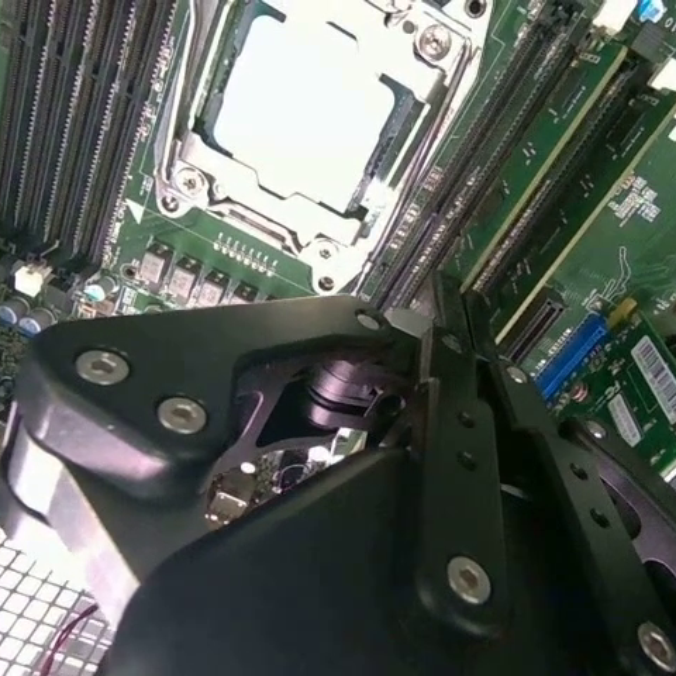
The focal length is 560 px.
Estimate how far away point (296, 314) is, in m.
0.11
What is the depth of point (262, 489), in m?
0.23
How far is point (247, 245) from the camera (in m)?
0.19
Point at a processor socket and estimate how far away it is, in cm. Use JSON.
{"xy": [317, 116], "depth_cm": 15.7}
